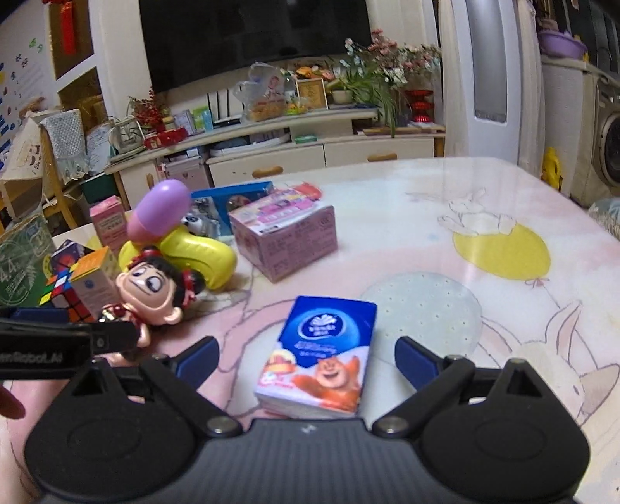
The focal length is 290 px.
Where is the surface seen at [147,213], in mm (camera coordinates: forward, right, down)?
(202, -128, -47)

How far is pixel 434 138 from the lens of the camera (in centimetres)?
117.3

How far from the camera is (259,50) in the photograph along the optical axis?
111.2 cm

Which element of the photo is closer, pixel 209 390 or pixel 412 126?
pixel 209 390

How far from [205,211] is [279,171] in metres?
1.015

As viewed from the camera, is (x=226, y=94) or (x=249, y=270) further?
(x=226, y=94)

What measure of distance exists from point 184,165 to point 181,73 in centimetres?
55.1

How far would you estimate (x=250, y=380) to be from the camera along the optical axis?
0.541ft

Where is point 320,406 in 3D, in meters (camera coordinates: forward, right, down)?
(0.121, 0.006, 0.061)

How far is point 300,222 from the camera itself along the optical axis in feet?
0.724

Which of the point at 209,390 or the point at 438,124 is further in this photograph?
the point at 438,124

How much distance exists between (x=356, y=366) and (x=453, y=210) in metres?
0.230

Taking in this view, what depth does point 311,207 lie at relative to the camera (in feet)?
0.764

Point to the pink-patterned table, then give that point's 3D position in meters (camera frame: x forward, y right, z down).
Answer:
(446, 182), at (0.347, 0.186, -0.121)

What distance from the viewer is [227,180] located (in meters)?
1.251

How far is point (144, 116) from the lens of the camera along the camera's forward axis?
4.013 feet

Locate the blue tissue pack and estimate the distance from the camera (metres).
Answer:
(322, 349), 0.147 metres

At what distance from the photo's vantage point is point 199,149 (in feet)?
3.893

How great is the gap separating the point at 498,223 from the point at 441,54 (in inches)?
49.58
